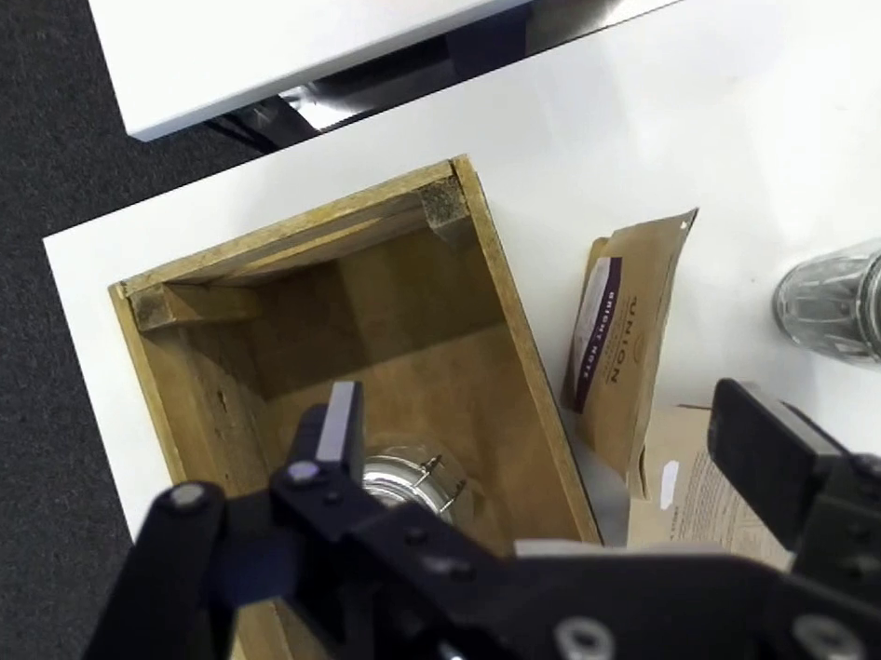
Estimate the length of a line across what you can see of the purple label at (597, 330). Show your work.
Physical size ≈ 9.5 cm
Opposite edges: (573, 406), (620, 260)
Apparent size = sqrt((620 - 573)^2 + (406 - 260)^2) = 153 px
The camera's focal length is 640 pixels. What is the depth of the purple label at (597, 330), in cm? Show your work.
Distance = focal length * physical size / apparent size = 640 * 9.5 / 153 = 39.7 cm
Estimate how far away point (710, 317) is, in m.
0.447
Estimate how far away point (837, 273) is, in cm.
34.9
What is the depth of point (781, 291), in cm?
42.6
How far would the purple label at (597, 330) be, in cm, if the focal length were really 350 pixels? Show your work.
Distance = focal length * physical size / apparent size = 350 * 9.5 / 153 = 21.7 cm
